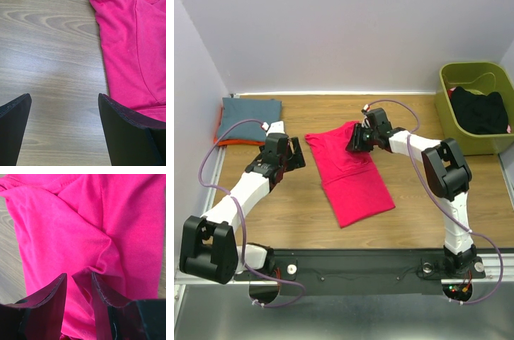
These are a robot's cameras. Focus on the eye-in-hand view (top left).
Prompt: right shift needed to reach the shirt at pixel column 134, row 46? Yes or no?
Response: Yes

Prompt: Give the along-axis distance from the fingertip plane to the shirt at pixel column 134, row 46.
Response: Roughly 12.3 centimeters

